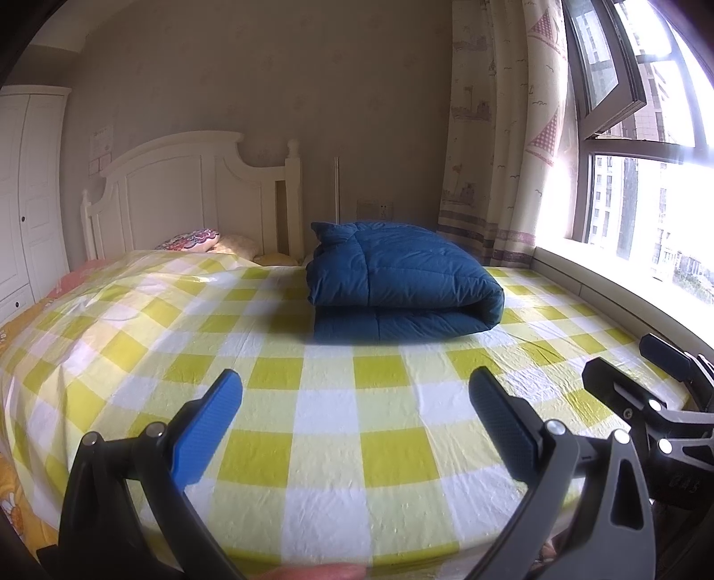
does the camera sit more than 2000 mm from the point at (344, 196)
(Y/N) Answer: N
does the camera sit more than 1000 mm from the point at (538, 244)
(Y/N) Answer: N
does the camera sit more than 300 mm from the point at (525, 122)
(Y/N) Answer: Y
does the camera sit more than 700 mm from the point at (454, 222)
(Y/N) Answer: Y
